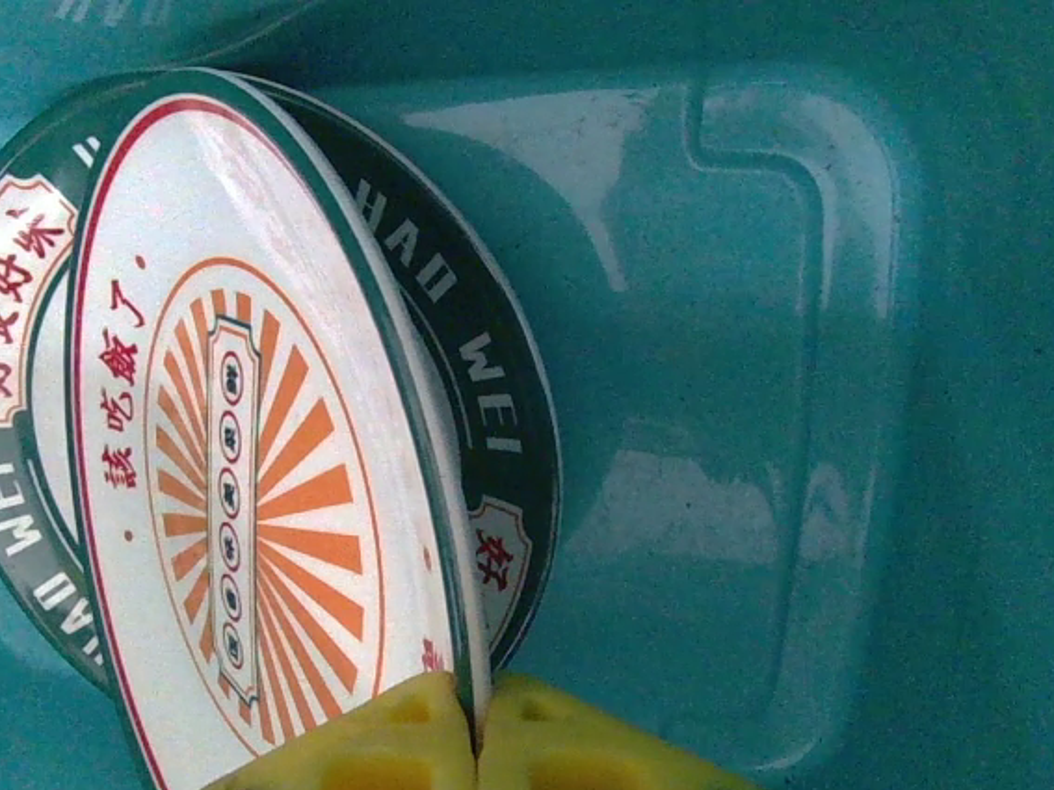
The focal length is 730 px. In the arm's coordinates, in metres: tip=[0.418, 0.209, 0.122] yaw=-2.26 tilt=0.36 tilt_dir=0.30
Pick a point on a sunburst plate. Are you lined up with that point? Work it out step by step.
Sunburst plate: at (253, 484)
Where the gripper would land: (600, 485)
Gap right in the image ≈ -0.053 m
Gap up in the image ≈ 0.016 m
Image right, in the arm's axes = (cos(yaw), sin(yaw)) = (cos(-2.26), sin(-2.26)) = (-0.636, -0.772)
Image up, in the arm's axes = (-sin(yaw), cos(yaw)) = (0.772, -0.636)
Move = gap right × image right + gap up × image up = -0.053 × (-0.636, -0.772) + 0.016 × (0.772, -0.636) = (0.046, 0.031) m
Target = tip + move = (0.418, 0.209) + (0.046, 0.031) = (0.464, 0.240) m
Length of the move = √(0.046² + 0.031²) = 0.055 m
Lined up (within 0.02 m)? 0.055 ≥ 0.02, so no
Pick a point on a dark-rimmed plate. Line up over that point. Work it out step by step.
Dark-rimmed plate: at (504, 400)
Where the gripper would land: (600, 485)
Gap right in the image ≈ -0.018 m
Gap up in the image ≈ 0.025 m
Image right, in the arm's axes = (cos(yaw), sin(yaw)) = (cos(-2.26), sin(-2.26)) = (-0.636, -0.772)
Image up, in the arm's axes = (-sin(yaw), cos(yaw)) = (0.772, -0.636)
Move = gap right × image right + gap up × image up = -0.018 × (-0.636, -0.772) + 0.025 × (0.772, -0.636) = (0.031, -0.002) m
Target = tip + move = (0.418, 0.209) + (0.031, -0.002) = (0.449, 0.207) m
Length of the move = √(0.031² + (-0.002)²) = 0.031 m
Lined up to begin with (within 0.02 m)? 0.031 ≥ 0.02, so no
